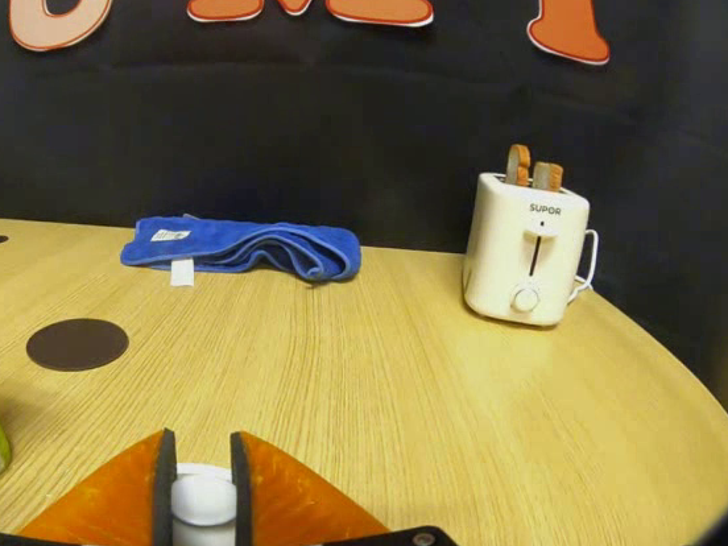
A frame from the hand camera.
<question>Distance of the worktop at (405,387) from the lens?</question>
<answer>0.348 meters</answer>
<question>If I'm looking through this camera, how far away is the surface at (218,277)?</question>
<answer>0.546 meters</answer>
<question>I want to know how far the teacup lid at (201,499) is from the camera.</question>
<answer>0.102 meters</answer>
<question>Could you check if the coaster at (77,344) is closer to the camera than 0.19 meters? Reply YES or NO.</question>
<answer>NO</answer>
